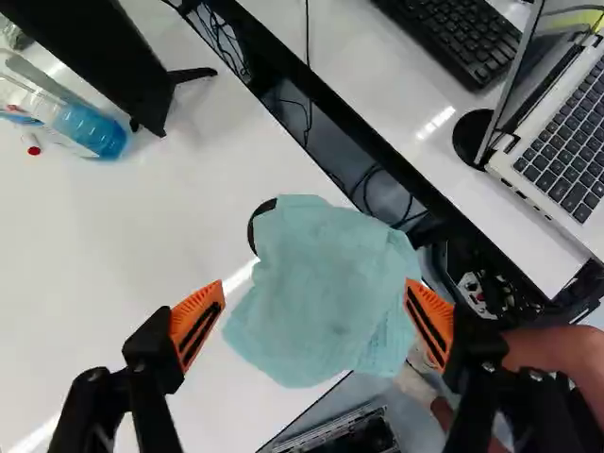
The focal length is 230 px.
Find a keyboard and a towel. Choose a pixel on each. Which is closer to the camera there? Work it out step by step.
Keyboard: pixel (454, 39), depth ≈ 29.1 cm
Towel: pixel (330, 283), depth ≈ 23.9 cm
Compare the depths: 23.9 < 29.1
Closer: towel
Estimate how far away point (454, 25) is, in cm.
29.1
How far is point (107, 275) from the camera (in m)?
0.306
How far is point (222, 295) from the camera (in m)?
0.182
